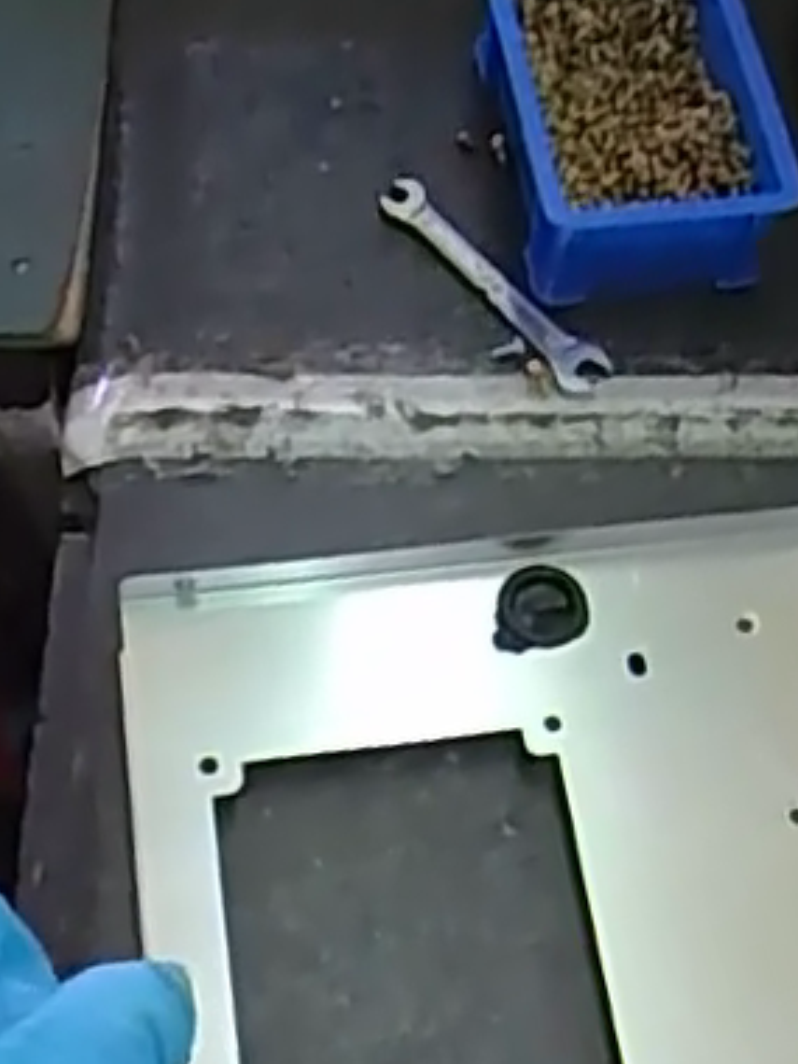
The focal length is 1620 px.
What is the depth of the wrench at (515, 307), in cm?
63.0
